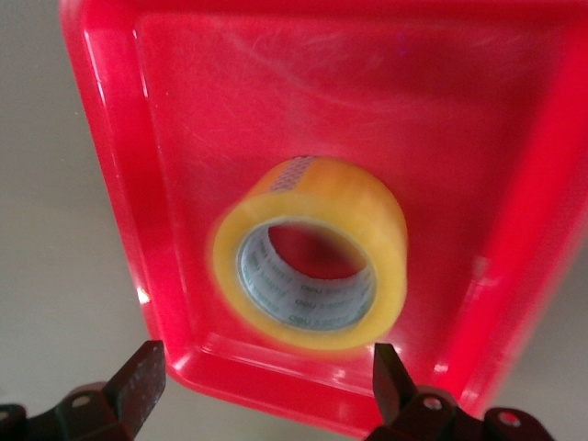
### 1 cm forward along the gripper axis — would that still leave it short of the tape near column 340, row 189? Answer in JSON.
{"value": true}

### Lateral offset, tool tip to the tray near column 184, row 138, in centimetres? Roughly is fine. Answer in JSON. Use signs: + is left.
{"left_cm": 6}

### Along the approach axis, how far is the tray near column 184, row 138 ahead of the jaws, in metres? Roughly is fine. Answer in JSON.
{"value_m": 0.08}

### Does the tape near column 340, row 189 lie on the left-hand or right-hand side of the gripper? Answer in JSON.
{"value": "right"}

